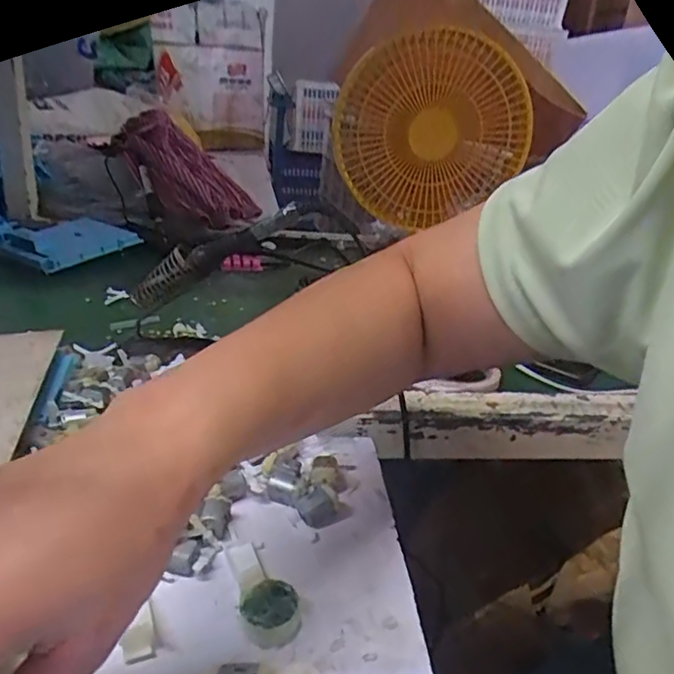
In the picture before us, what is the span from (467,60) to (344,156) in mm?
162

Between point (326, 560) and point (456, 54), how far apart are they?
521 millimetres

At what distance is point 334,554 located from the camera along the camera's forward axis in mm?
387

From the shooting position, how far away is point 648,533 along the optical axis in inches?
8.98

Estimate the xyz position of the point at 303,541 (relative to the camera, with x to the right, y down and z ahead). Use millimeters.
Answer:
(-22, 134, 393)

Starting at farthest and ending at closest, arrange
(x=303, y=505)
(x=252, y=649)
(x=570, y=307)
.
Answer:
(x=303, y=505) > (x=252, y=649) > (x=570, y=307)

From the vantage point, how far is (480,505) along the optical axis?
2.506 ft

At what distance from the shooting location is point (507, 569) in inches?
29.77

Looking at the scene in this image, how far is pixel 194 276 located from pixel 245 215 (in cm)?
54.0

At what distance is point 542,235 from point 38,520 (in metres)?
0.233

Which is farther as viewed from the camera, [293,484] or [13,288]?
[13,288]

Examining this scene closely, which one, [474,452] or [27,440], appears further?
[474,452]

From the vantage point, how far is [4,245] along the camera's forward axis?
864 millimetres

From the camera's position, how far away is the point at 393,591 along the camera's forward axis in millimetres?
362

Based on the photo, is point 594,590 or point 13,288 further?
point 13,288

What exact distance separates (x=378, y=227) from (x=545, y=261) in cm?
76.7

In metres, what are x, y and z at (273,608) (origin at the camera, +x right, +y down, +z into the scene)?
(-0.034, 0.147, 0.324)

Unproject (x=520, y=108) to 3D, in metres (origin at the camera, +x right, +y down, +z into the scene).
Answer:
(0.199, -0.247, 0.646)

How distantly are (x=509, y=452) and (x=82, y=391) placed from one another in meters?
0.373

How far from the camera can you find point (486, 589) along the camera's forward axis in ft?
2.473

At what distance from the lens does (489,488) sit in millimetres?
765

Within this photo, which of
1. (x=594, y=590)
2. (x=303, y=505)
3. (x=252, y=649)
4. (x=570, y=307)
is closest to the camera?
(x=570, y=307)

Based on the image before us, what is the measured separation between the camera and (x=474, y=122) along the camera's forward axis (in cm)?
66.1
